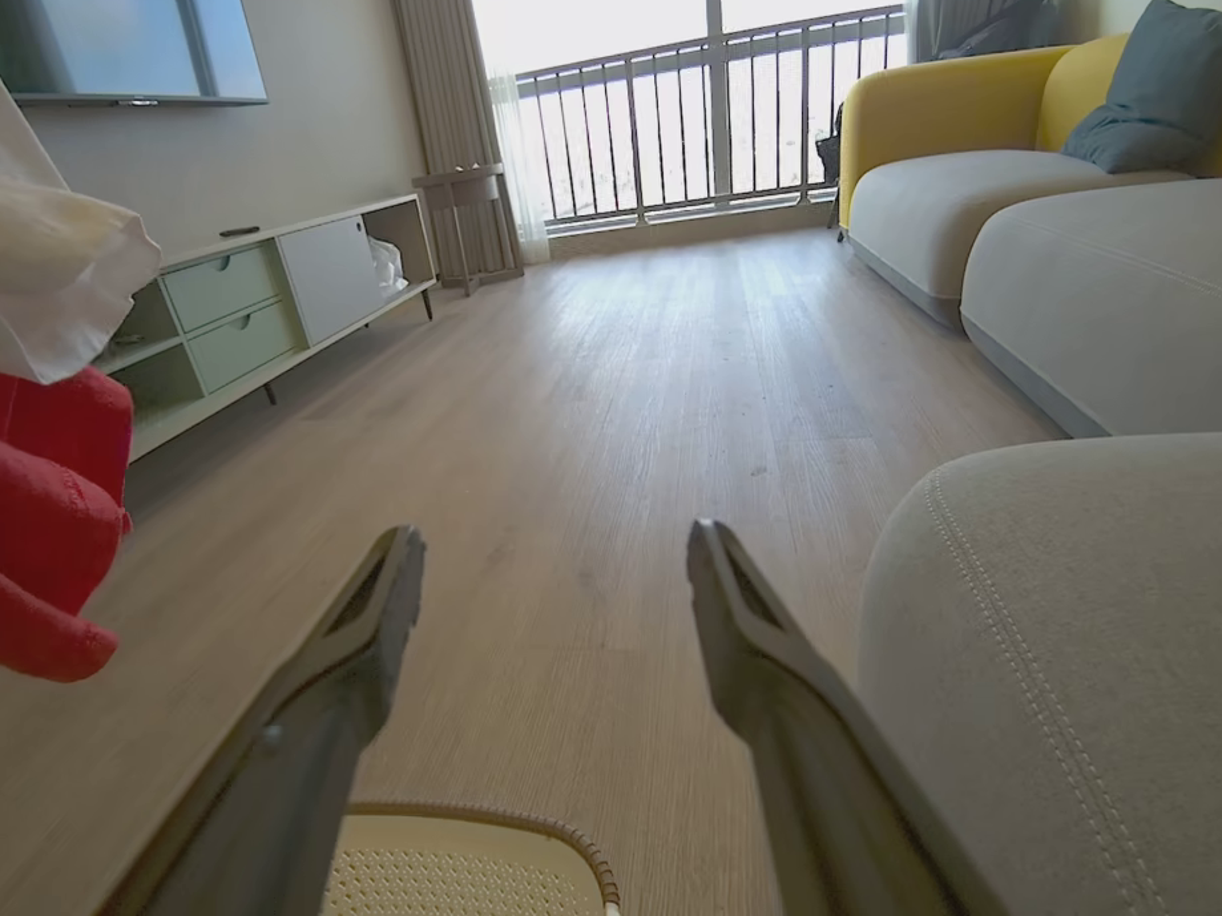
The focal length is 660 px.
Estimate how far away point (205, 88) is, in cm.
185.9
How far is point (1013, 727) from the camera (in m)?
0.317
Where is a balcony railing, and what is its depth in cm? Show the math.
Location: (672, 126)
Endpoints: (708, 40), (736, 200)
Apparent span = sqrt((736 - 708)^2 + (200 - 40)^2) = 162 px
Real span ≈ 75.5 cm
Depth = focal length * real span / apparent span = 660 * 75.5 / 162 = 307.6 cm
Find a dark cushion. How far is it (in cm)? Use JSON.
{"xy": [1156, 122], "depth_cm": 134.2}
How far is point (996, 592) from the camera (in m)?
0.367
